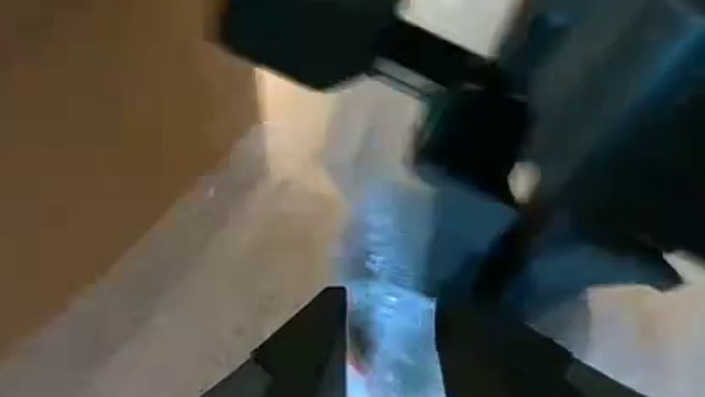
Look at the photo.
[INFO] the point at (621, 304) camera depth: 29 centimeters
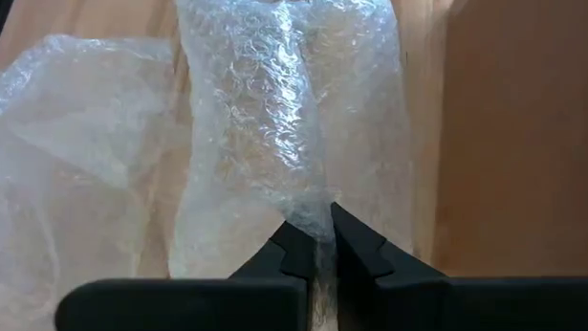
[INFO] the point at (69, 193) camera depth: 25 centimeters
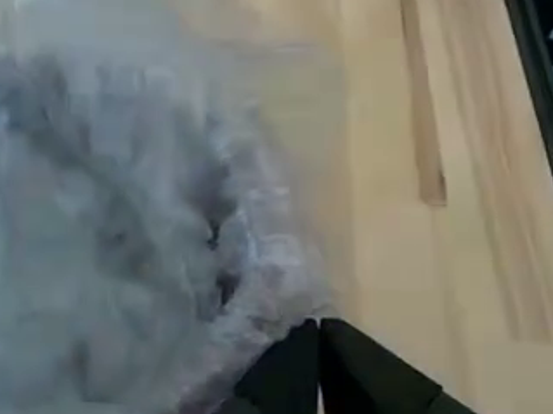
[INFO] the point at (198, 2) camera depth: 29 centimeters
